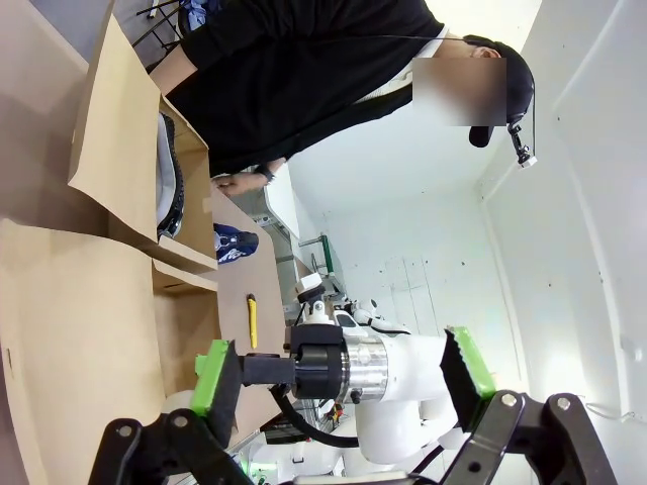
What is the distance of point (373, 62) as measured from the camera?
2.263 feet

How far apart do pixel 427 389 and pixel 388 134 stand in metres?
2.927

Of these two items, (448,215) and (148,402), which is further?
(448,215)

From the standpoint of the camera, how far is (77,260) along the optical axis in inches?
11.28

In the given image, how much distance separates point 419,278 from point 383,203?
92.3 centimetres

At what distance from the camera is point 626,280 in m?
1.717

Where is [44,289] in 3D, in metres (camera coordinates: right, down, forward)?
(-0.234, 0.035, 0.244)

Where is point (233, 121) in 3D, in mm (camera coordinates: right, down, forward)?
(-204, -286, 783)

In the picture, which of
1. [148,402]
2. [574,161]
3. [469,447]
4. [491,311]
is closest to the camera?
[469,447]

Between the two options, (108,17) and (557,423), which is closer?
(557,423)

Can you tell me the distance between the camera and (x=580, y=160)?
2.065 meters

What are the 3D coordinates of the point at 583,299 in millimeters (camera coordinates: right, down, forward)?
(1900, 377, 2186)

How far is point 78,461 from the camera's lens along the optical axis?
0.211 metres

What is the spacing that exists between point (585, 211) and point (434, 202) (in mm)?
1967

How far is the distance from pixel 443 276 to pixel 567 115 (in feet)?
6.685

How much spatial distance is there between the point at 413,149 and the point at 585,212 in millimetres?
1695

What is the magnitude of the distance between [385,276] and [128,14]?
3218 millimetres

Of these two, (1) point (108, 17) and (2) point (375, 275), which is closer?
(1) point (108, 17)

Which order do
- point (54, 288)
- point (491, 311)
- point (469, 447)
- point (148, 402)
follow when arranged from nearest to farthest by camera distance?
point (469, 447)
point (54, 288)
point (148, 402)
point (491, 311)

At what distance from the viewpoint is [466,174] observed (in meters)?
3.733

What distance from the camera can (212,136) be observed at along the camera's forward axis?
813 millimetres

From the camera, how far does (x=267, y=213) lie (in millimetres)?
1580

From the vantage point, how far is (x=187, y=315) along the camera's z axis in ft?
1.905
